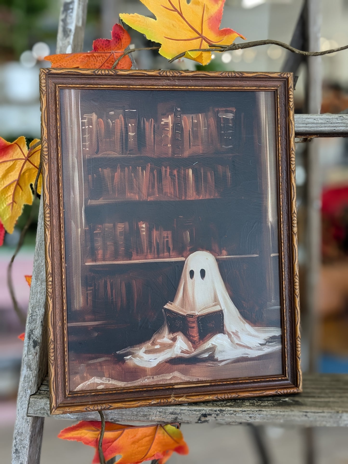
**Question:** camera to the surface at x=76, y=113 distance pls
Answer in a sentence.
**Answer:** It's 47.7cm away.

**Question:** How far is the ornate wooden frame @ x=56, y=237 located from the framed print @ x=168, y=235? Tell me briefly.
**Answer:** 9.6cm

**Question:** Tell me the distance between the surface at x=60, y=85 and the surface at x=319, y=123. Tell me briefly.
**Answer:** approx 23.7cm

